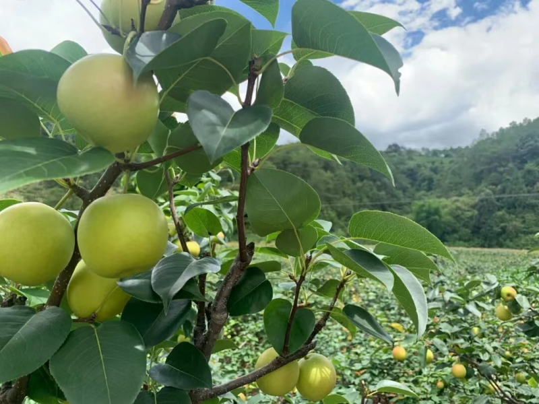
Q: Find how much deeper the brown branch near (174, 213) is than the unripe pear near (108, 102) in this image. A rough figure will do.
A: 235 millimetres
Q: Is it the spot at pixel (42, 71) or the green leaf near (395, 232) that's farther from the camera?
A: the green leaf near (395, 232)
Q: Which is farther from the spot the photo was taken from, the spot at pixel (93, 81) or the spot at pixel (260, 50)?
A: the spot at pixel (260, 50)
Q: Checking: how far is the spot at pixel (106, 203) from my camera right now? A rough figure will do.
A: 466 millimetres
Q: How distant is the green leaf near (395, 232) from the brown branch near (174, 213)? A rough figure will do.
A: 240 millimetres
Q: Tell me how far it is between the unripe pear near (108, 102) and the spot at pixel (260, 50). A rough figure will do.
A: 140 millimetres
